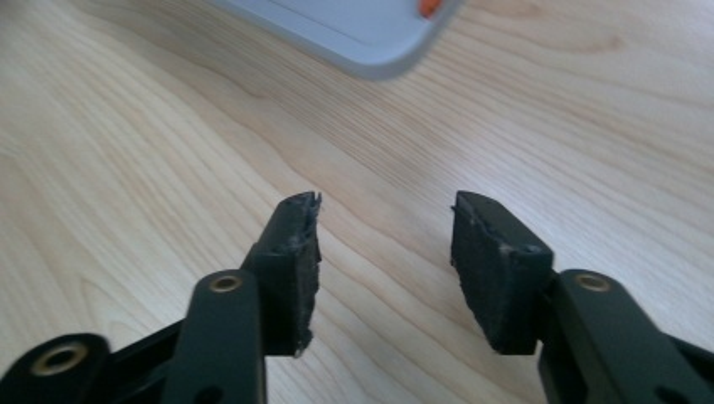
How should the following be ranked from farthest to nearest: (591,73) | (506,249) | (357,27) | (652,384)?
(357,27) → (591,73) → (506,249) → (652,384)

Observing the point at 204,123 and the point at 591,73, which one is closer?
the point at 591,73

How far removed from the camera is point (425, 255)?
0.452 ft

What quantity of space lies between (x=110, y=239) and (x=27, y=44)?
0.570 ft

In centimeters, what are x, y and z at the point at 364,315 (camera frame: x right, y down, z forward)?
(0.3, 4.3, 13.8)

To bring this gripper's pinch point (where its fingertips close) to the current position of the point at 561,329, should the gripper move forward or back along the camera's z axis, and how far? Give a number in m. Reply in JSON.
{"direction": "back", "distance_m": 0.046}

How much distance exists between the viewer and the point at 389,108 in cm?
15.7

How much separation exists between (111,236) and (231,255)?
0.073 metres

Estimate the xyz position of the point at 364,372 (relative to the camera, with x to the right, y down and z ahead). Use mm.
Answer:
(3, 62, 133)

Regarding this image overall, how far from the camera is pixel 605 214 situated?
12.4 cm

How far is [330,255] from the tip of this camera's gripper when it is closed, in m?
0.042

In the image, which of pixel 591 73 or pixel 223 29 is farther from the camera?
pixel 223 29

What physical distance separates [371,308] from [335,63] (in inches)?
4.33

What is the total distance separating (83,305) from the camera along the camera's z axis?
180mm

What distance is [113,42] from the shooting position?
223mm

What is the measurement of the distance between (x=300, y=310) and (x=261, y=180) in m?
0.098

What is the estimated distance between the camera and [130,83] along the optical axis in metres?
0.209

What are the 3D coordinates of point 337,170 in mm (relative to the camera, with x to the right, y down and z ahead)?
(-8, -14, 157)

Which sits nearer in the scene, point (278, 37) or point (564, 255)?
point (564, 255)

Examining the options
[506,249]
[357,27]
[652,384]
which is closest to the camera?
[652,384]

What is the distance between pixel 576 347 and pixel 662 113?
0.111m

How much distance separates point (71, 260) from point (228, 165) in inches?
3.97

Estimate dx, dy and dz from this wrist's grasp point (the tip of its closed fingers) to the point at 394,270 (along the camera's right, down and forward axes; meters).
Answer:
(0.006, 0.017, 0.027)

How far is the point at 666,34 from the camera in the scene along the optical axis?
0.132m

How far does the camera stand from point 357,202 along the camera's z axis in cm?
15.1

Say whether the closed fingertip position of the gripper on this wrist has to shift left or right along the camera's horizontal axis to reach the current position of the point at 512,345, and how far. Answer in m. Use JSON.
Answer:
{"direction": "right", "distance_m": 0.025}

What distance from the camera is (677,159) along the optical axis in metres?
0.121
